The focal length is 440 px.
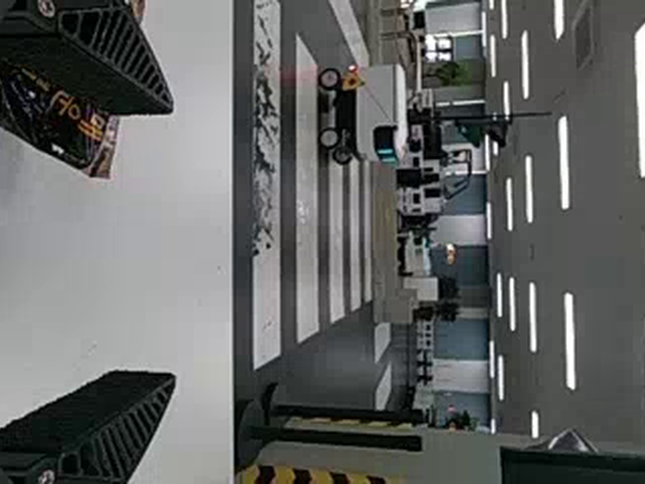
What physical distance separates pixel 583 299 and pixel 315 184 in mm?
3765

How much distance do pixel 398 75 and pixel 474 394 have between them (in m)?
9.997

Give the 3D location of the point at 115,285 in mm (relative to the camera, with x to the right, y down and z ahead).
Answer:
(-161, 34, 345)

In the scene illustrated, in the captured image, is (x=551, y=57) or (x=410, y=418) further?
(x=551, y=57)

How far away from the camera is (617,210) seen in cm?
413.3

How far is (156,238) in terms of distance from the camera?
395mm

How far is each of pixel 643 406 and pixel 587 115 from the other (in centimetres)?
316.4

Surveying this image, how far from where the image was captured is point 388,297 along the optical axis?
261.85 inches

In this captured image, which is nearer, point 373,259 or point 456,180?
point 373,259

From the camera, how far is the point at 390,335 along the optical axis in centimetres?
826.5

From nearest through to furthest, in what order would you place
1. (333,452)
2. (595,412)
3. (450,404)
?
(333,452)
(595,412)
(450,404)

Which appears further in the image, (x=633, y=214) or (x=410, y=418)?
(x=633, y=214)

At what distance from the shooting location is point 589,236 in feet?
16.248

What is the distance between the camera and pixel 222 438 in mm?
497

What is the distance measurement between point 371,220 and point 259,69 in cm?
412.2

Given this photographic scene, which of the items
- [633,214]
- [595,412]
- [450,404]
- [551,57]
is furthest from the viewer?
[450,404]

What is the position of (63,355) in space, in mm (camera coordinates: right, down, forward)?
(-173, 76, 296)

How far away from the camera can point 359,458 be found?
2.263m

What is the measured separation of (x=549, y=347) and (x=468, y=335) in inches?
191.60

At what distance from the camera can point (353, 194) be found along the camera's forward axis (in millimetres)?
5112

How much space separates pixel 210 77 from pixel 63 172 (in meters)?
0.245

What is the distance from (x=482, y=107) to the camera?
35.988 ft

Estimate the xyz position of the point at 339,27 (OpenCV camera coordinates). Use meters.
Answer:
(0.180, -2.251, 4.553)
